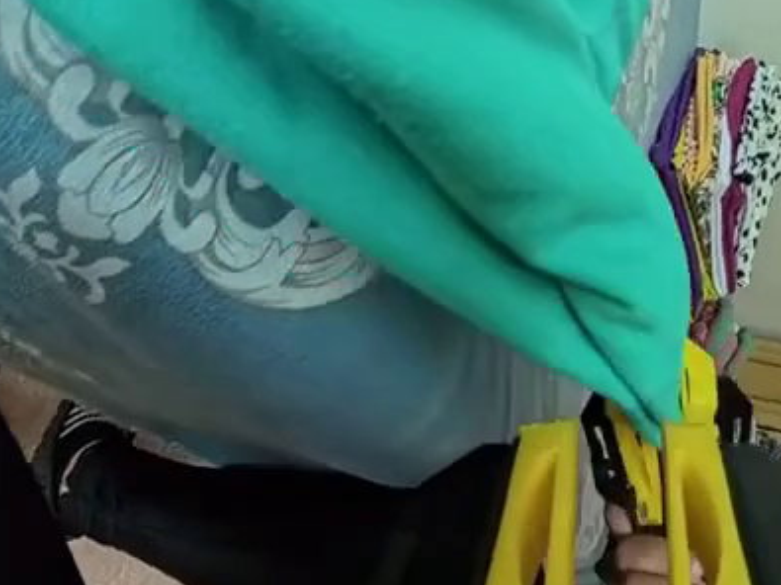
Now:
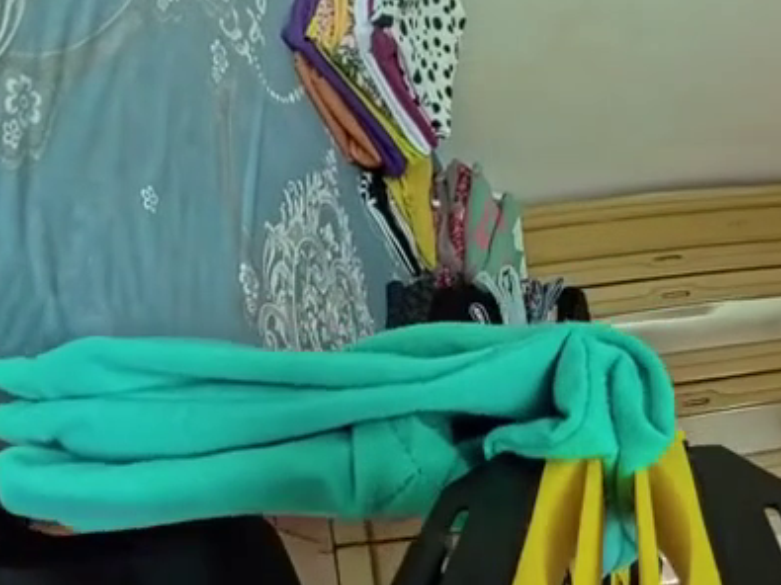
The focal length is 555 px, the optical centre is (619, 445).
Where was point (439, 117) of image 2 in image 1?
[745, 267]
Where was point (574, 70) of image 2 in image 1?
out of view
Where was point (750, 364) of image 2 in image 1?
out of view
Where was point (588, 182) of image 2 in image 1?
out of view
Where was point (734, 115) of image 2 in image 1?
out of view
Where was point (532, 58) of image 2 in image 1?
out of view
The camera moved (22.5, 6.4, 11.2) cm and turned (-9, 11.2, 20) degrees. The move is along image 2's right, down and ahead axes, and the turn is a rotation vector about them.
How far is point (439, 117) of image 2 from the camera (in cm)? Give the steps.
Same point in image 1: (745, 267)
Lens distortion: too large to triangulate
Depth by eye ≈ 92.5 cm
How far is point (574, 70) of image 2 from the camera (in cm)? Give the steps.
Same point in image 1: out of view, so can't triangulate
Depth by eye ≈ 140.4 cm
